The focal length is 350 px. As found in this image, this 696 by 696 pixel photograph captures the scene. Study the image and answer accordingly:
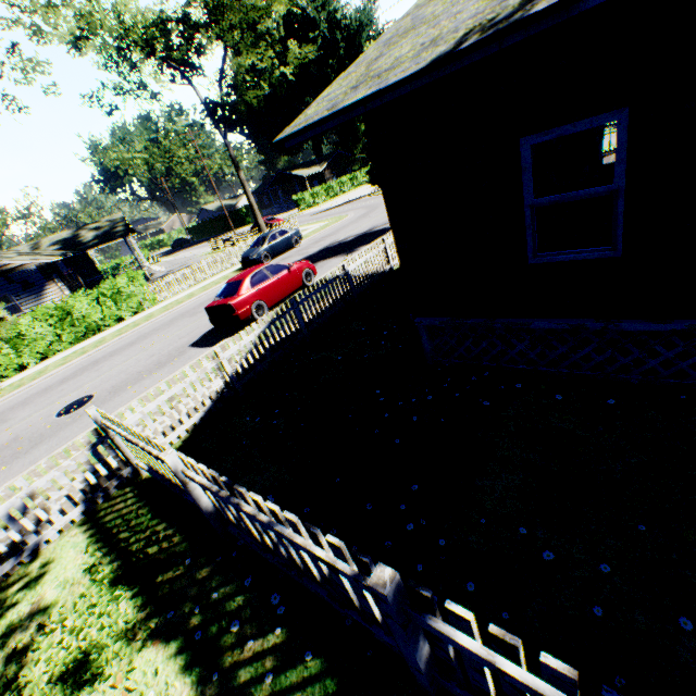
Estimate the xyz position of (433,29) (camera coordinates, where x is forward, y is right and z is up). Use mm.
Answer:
(4242, 1041, 3878)

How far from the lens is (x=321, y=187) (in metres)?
53.9

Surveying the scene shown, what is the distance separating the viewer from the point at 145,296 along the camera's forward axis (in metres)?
21.4

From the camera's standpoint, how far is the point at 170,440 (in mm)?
7168

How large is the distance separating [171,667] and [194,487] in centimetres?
176

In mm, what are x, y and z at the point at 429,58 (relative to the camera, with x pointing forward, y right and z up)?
(3398, 791, 2830)

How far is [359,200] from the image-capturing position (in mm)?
39906

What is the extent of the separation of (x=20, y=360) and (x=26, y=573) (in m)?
16.4

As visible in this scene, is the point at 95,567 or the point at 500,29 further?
the point at 95,567

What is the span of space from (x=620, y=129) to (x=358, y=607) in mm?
5457

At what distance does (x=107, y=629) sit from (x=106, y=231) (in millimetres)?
39084

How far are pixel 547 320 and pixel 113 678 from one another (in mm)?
6884

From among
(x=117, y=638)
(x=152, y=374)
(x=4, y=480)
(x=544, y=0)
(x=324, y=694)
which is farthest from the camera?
(x=152, y=374)

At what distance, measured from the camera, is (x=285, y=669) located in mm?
3344

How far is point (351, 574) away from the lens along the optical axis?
2537 millimetres

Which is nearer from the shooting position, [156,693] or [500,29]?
[500,29]

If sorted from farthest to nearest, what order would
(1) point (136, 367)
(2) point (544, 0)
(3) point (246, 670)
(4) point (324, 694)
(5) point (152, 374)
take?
(1) point (136, 367) → (5) point (152, 374) → (3) point (246, 670) → (4) point (324, 694) → (2) point (544, 0)

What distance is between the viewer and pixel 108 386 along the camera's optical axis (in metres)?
11.8

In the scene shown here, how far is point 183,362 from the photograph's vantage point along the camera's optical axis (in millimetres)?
11594

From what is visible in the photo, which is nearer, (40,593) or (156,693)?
(156,693)

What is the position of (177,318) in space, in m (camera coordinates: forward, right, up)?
(17.34, -8.48, 1.49)

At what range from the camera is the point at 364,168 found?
6688 centimetres

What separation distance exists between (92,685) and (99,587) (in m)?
1.27
